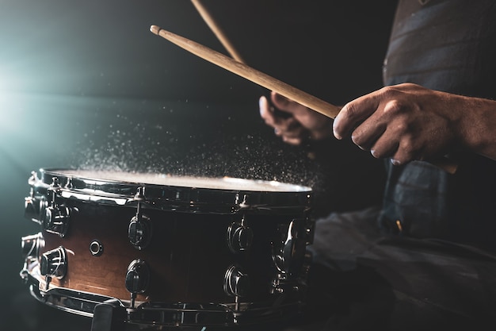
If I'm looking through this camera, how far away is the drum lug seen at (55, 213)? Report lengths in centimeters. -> Roughly 95.7 centimeters from the viewpoint.
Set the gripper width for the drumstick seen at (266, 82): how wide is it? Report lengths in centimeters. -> About 1.6 centimeters, judging by the image.
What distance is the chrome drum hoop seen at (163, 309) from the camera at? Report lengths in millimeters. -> It's 906 millimeters away.
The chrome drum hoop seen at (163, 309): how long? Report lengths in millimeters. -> My estimate is 337 millimeters.
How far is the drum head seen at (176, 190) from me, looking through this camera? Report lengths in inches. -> Roughly 35.6 inches from the viewpoint.
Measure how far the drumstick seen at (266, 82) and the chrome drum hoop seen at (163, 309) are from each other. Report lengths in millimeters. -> roughly 329 millimeters
